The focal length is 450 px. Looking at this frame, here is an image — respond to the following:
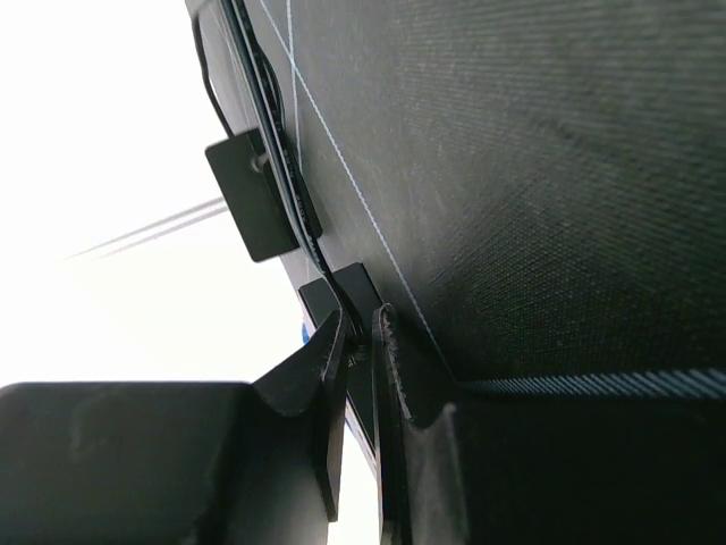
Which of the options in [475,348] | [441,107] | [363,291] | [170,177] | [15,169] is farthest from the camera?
[170,177]

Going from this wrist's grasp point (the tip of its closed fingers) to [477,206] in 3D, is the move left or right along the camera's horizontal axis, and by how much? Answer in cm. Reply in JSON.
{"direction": "right", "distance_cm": 2.0}

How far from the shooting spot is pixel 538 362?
0.232ft

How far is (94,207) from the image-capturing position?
26.96 inches

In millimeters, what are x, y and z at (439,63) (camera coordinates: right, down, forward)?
(10, -29, 62)

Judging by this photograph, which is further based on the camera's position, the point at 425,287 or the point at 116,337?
the point at 116,337

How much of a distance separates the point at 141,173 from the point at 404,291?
65.6cm

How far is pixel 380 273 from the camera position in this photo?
0.14 m

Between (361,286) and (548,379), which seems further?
(361,286)

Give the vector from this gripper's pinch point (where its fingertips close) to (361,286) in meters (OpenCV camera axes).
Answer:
(0.002, -0.013, 0.009)

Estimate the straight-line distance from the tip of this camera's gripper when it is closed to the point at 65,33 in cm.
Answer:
49.2

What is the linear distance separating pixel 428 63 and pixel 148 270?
2.706 ft

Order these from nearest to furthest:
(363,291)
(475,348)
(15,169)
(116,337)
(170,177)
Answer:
(475,348) < (363,291) < (15,169) < (170,177) < (116,337)

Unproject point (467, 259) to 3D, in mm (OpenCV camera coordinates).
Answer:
(18, -2, 79)

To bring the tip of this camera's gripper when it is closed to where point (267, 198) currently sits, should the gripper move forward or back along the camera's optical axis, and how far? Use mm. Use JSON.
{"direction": "forward", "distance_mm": 54}

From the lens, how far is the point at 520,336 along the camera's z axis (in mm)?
73

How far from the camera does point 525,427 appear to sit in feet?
0.11

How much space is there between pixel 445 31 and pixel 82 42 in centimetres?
54.1

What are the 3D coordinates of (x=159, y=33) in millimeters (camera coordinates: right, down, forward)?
(-224, -260, 479)

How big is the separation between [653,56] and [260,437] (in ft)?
0.15

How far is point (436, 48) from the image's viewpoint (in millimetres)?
61

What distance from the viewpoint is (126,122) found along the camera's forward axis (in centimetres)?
56.3

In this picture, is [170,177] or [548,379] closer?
[548,379]

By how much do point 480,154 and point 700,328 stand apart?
0.111ft

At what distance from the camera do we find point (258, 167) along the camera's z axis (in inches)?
7.80

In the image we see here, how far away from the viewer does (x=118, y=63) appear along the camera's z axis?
0.49 meters
